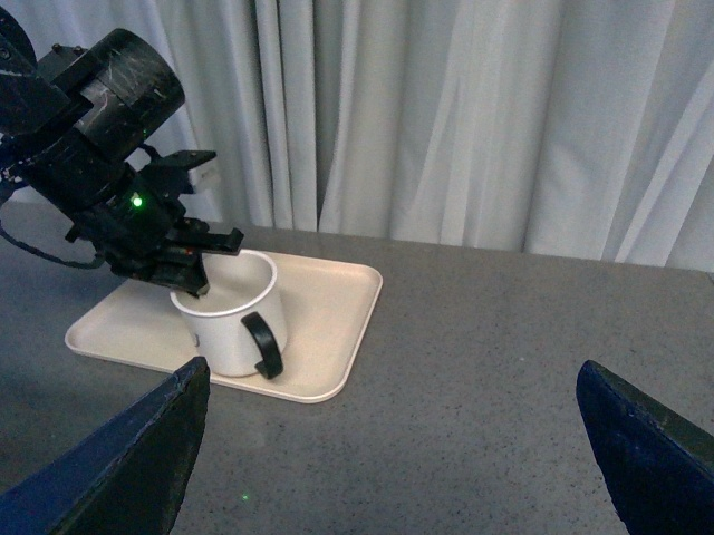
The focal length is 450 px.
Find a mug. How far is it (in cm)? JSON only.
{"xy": [237, 326], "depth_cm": 39.0}
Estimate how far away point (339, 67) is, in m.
0.526
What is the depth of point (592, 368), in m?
0.095
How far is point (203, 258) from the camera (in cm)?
43.0
